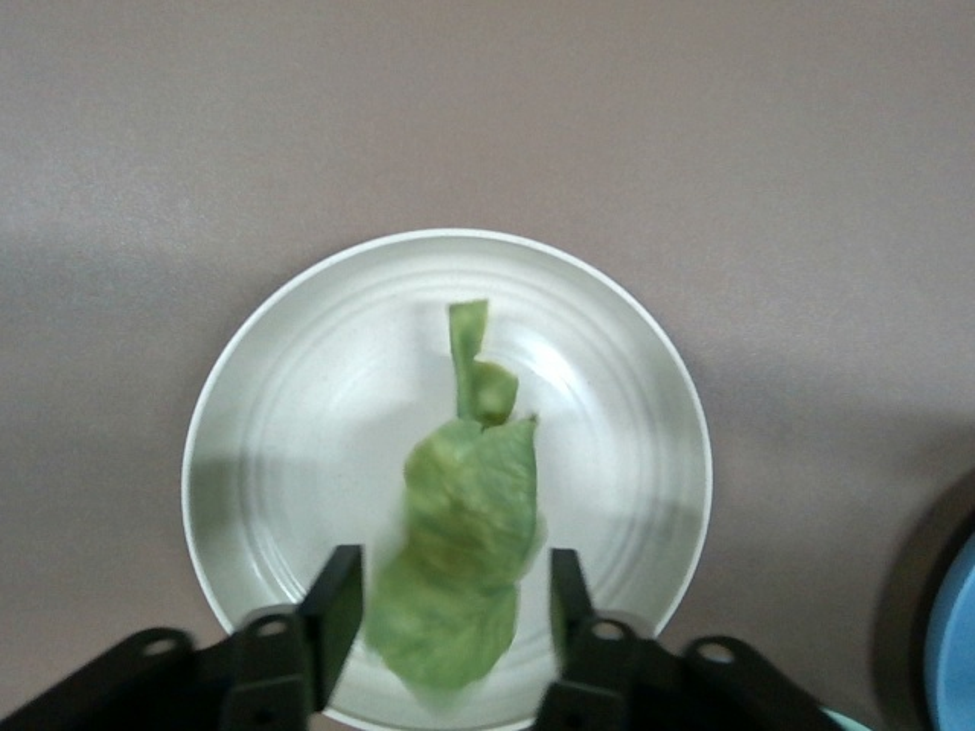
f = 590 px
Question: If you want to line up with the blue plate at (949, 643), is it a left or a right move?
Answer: right

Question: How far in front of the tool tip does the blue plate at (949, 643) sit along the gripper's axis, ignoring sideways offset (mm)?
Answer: around 84 mm

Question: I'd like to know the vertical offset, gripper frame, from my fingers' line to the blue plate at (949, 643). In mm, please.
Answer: down 62 mm

